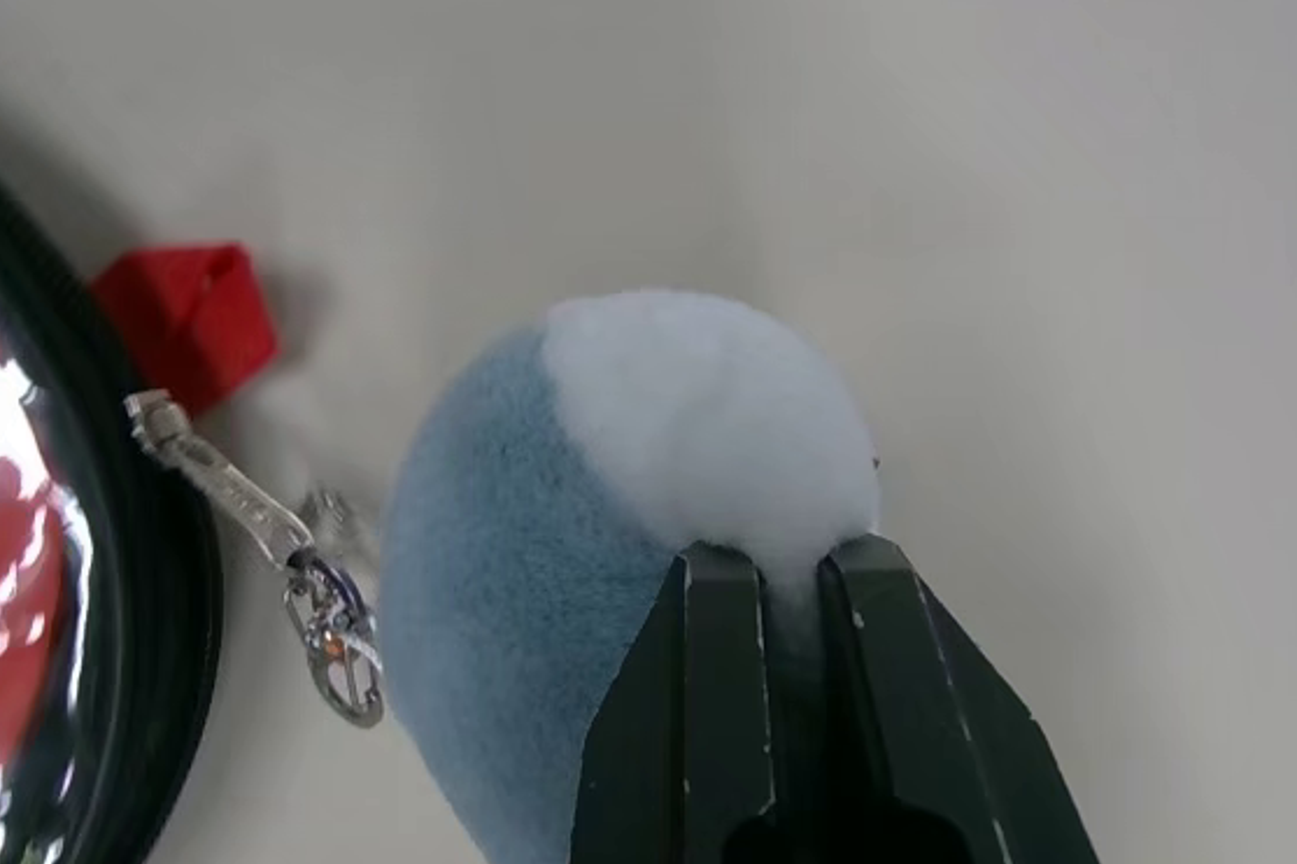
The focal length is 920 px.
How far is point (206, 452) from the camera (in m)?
0.146
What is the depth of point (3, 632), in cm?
14.1
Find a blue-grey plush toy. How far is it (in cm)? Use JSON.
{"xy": [648, 425], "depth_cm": 9.7}
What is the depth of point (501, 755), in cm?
10.0
